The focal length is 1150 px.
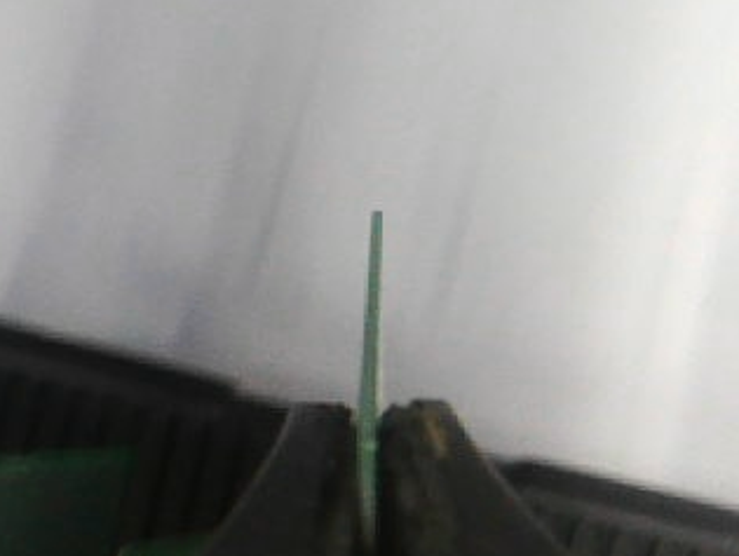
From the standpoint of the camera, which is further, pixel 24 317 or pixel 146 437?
pixel 24 317

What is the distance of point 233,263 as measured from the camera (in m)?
0.343

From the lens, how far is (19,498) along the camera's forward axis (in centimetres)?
27.0

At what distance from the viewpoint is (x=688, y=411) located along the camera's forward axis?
317mm

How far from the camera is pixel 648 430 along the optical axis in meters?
0.318

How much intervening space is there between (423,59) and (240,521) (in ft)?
0.868

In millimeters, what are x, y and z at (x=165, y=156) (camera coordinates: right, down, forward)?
(-63, -38, 352)

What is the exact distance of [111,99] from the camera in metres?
0.357

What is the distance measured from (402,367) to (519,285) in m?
0.041

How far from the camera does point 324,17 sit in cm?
35.0

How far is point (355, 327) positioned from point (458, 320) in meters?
0.030

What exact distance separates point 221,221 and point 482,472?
0.251m

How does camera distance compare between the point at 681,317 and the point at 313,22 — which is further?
the point at 313,22

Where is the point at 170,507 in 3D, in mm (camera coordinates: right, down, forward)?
(-52, 59, 301)

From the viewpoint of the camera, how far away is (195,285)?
0.344 metres

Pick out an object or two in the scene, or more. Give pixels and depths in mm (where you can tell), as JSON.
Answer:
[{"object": "rack", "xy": [672, 554], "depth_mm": 282}, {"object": "board", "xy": [369, 327]}]

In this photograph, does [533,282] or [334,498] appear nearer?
[334,498]

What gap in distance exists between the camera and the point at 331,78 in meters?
0.347
